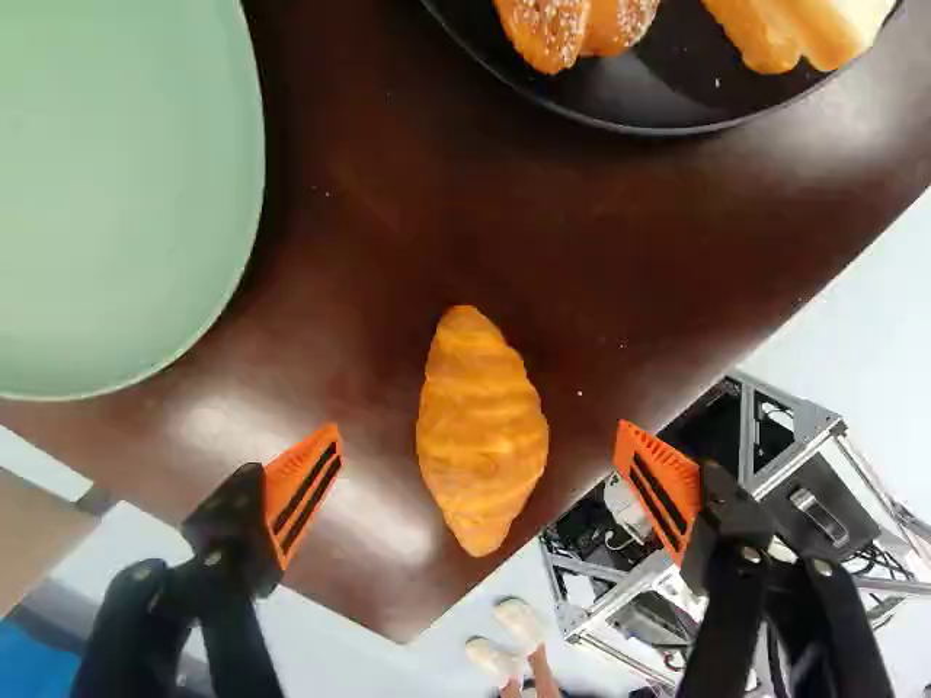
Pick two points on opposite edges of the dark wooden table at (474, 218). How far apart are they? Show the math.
Real size ≈ 27.1 cm
Endpoints: (266, 84), (717, 374)
Size in the image = sqrt((717 - 266)^2 + (374 - 84)^2) = 536 px
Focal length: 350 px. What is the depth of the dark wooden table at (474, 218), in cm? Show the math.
Depth = focal length * real size / size in the image = 350 * 27.1 / 536 = 17.7 cm
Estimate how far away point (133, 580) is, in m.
0.097
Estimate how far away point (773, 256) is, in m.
0.184
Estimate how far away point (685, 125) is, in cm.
14.9
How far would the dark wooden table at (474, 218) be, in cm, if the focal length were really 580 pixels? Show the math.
Depth = focal length * real size / size in the image = 580 * 27.1 / 536 = 29.3 cm
